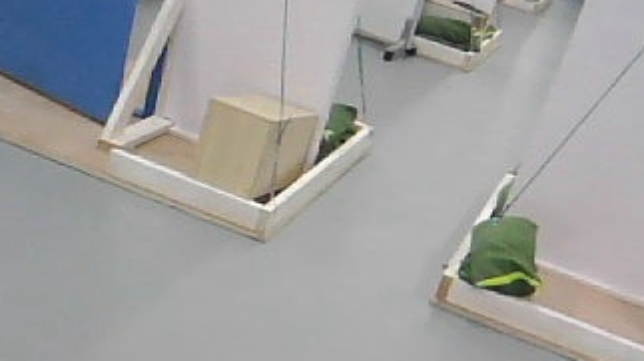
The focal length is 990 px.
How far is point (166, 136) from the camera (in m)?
3.381
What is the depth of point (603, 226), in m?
3.086
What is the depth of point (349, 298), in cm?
268.2
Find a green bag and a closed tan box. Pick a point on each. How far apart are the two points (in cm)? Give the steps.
Green bag: pixel (501, 252), depth ≈ 275.0 cm
Closed tan box: pixel (256, 142), depth ≈ 284.1 cm
Offset across the image ≈ 75.4 cm
Depth offset = 284.1 - 275.0 = 9.1 cm
Straight-line distance = √(offset across the image² + depth offset²) = √(75.4² + 9.1²) = 75.9 cm
